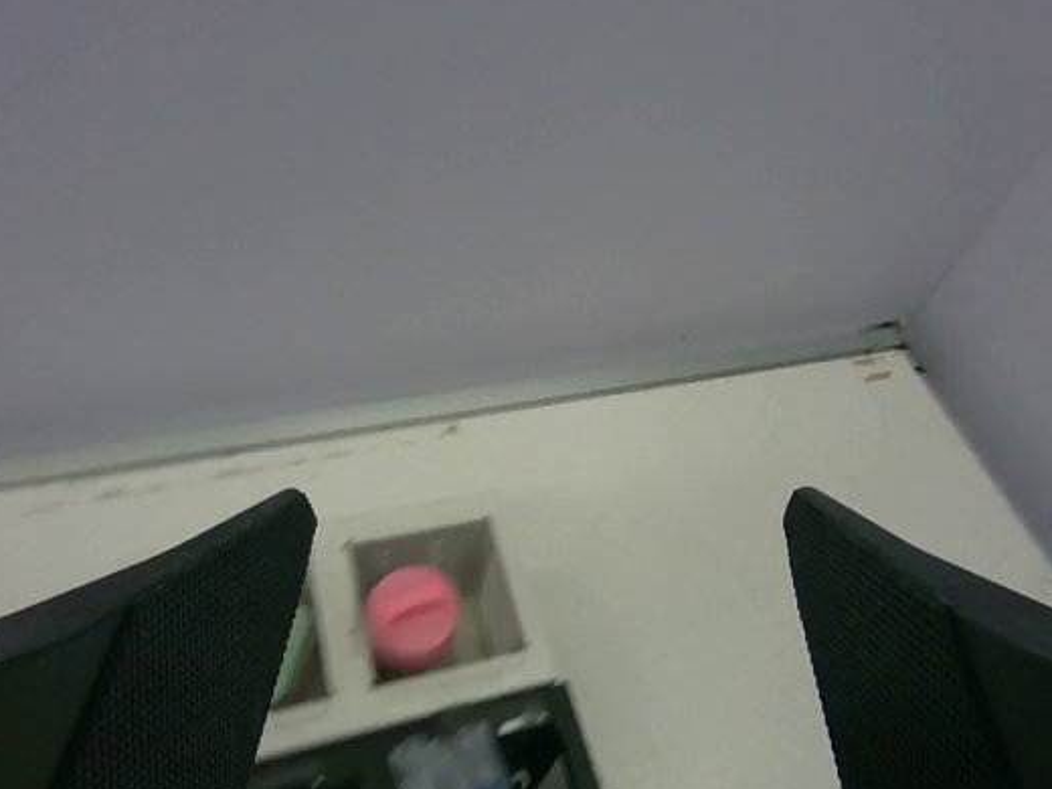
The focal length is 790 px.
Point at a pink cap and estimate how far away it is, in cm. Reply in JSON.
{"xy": [411, 614], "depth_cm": 36.2}
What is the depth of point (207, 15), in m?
0.361
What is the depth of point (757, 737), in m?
0.511
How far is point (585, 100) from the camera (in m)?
0.468
